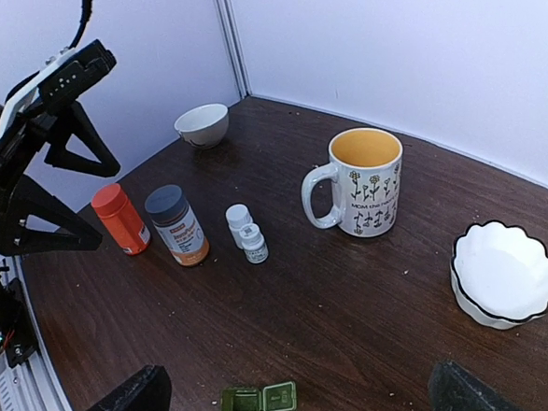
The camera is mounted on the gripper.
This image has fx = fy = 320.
When listing objects in order starting from the image's left edge, does the orange bottle at x=121, y=219 come after or before the gripper? Format: JSON
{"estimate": "before"}

Which way should the wrist camera pan, left or right, to bring the white scalloped bowl at x=502, y=274 to the middle of the image? Format: JSON
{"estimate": "right"}

After turning this image 90 degrees to the left, is the orange bottle at x=121, y=219 in the bottom or top half? Format: JSON
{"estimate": "bottom"}

